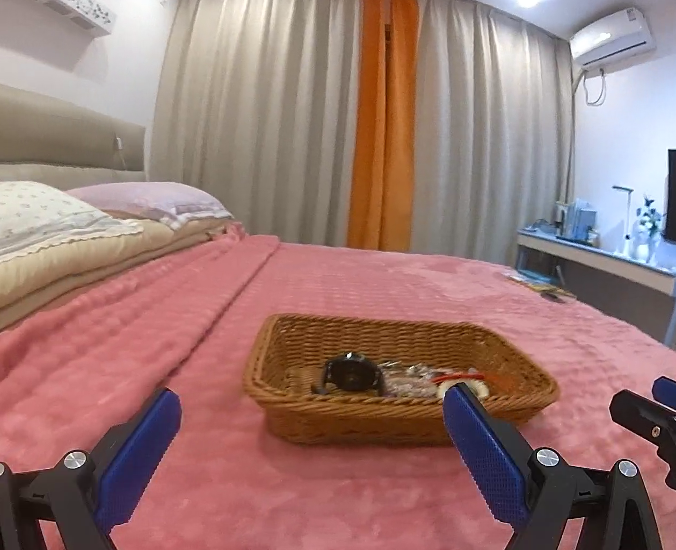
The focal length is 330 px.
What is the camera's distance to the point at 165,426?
0.294ft

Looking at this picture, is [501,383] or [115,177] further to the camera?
[115,177]

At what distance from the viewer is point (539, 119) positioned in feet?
6.678

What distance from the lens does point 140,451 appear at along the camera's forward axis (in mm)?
71

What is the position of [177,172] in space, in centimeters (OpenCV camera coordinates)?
(-106.8, -71.1, 198.4)

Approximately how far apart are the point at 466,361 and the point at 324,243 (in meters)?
1.764

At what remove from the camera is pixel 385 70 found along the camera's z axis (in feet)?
6.312

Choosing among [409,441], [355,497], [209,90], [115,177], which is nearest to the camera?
[355,497]

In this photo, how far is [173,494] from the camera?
0.166 meters

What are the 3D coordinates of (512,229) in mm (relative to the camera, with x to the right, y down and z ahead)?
(1290, -348, 2190)

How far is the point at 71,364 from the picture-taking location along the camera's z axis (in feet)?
0.886

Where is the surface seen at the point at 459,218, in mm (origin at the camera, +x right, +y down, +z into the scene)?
(844, -399, 2161)

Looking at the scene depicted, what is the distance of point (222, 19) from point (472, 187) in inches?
85.08

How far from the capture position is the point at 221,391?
307mm

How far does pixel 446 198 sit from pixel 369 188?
545mm

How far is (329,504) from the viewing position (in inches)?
7.36

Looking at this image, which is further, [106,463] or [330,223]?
[330,223]

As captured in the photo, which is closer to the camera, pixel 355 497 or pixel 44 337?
pixel 355 497

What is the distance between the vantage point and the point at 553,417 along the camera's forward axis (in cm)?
29.0

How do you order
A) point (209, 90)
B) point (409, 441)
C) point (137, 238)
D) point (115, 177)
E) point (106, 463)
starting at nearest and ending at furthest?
point (106, 463), point (409, 441), point (137, 238), point (115, 177), point (209, 90)

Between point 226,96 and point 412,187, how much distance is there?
1.374m

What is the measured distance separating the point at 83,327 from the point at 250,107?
195.4 cm

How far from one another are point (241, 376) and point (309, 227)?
1810 mm
